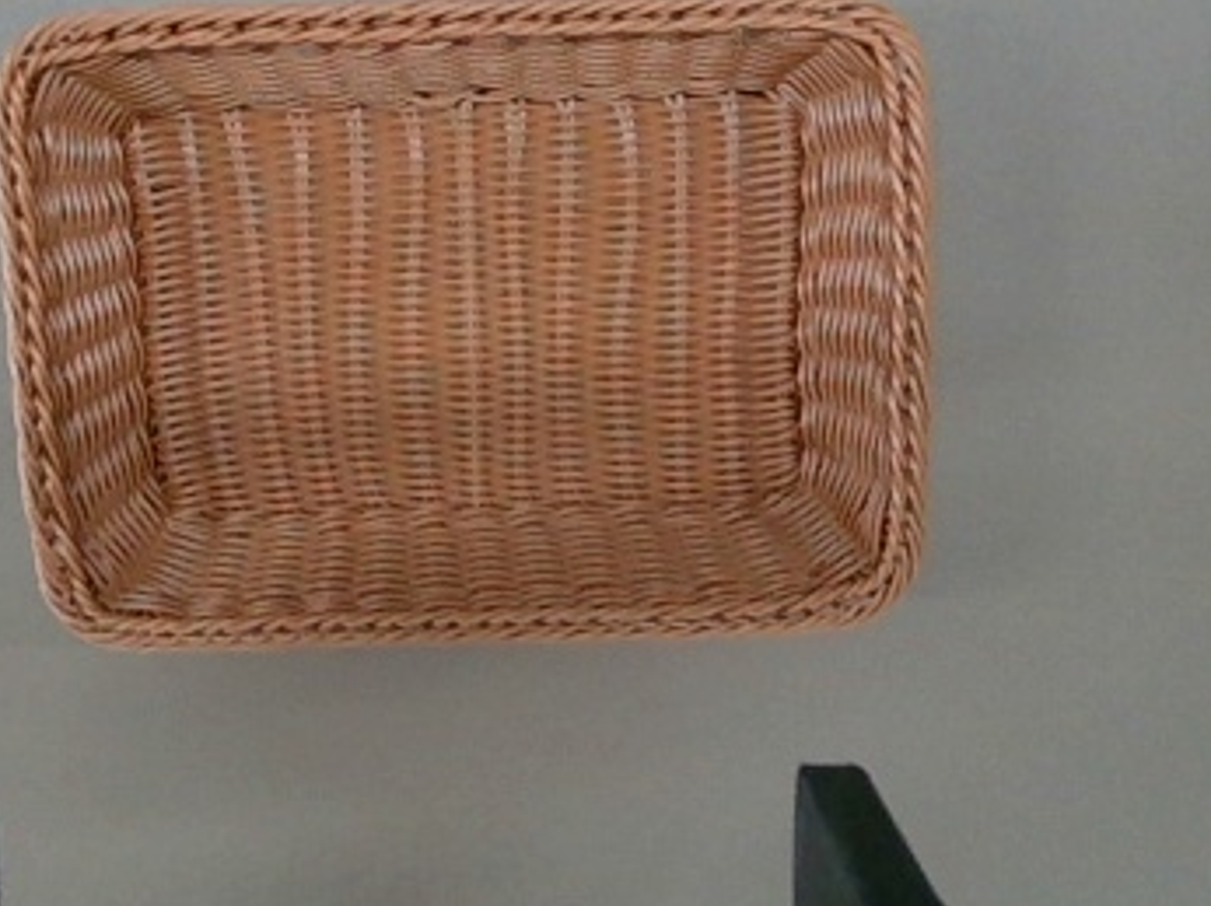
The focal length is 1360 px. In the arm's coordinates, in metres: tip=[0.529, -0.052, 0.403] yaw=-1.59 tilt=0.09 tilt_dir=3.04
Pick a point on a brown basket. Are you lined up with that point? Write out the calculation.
Brown basket: pixel (456, 19)
Spot straight below the gripper: (466, 258)
Error right in the picture ~ -0.001 m
Error up in the picture ~ 0.097 m
Picture right, in the arm's axes = (cos(yaw), sin(yaw)) = (cos(-1.59), sin(-1.59)) = (-0.019, -1.000)
Picture up, in the arm's axes = (-sin(yaw), cos(yaw)) = (1.000, -0.019)
Move = error right * picture right + error up * picture up = -0.001 * (-0.019, -1.000) + 0.097 * (1.000, -0.019) = (0.097, -0.001) m
New position = tip + move = (0.529, -0.052) + (0.097, -0.001) = (0.626, -0.053) m
Distance to move = sqrt(0.097**2 + (-0.001)**2) = 0.097 m
Lined up (within 0.02 m)? 0.097 >= 0.02, so no
